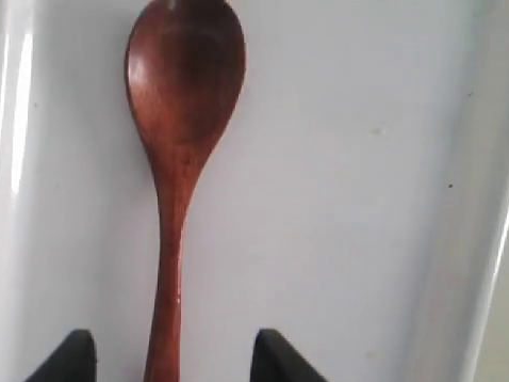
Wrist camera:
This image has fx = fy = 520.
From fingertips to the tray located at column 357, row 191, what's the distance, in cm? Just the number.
12.0
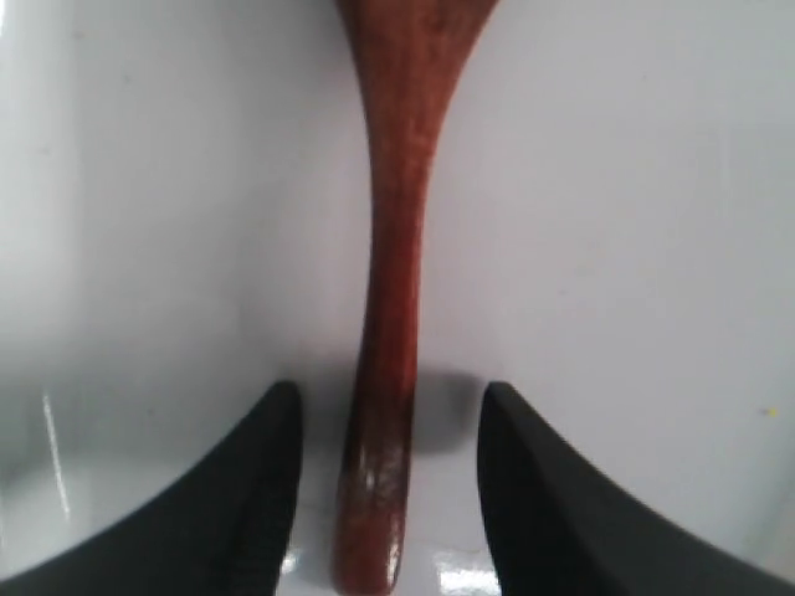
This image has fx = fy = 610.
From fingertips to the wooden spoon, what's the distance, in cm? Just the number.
7.2
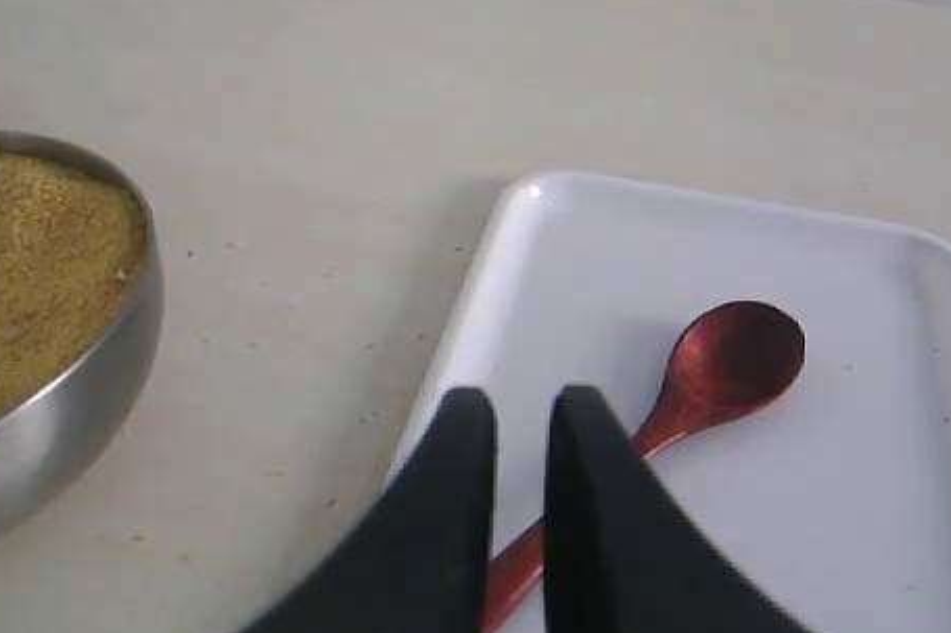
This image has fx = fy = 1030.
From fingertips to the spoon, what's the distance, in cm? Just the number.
25.3
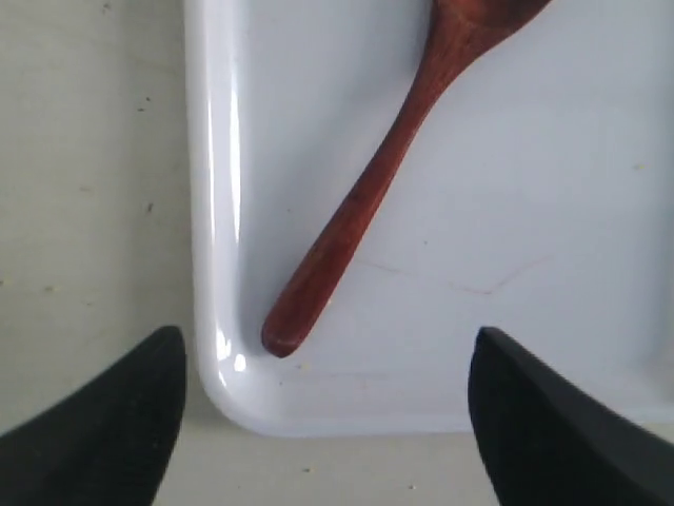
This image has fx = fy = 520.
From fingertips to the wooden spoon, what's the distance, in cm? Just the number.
12.3
